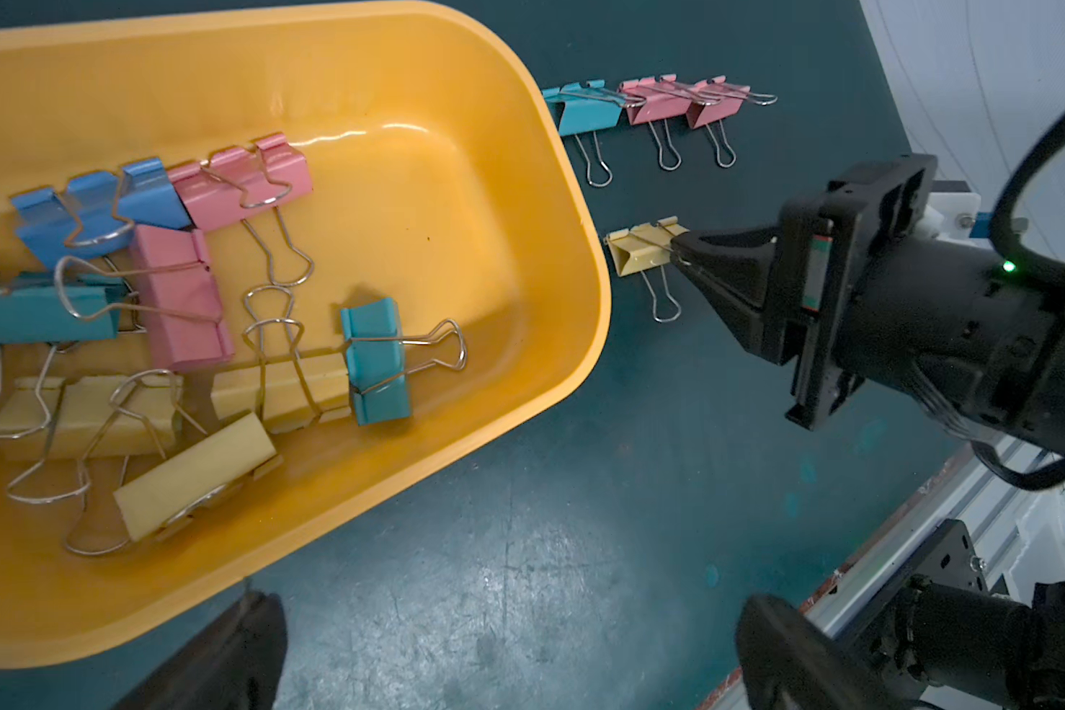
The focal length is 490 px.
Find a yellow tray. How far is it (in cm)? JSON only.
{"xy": [444, 220], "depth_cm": 25.0}
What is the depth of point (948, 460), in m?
0.412
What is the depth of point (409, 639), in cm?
21.8
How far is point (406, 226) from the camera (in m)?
0.241
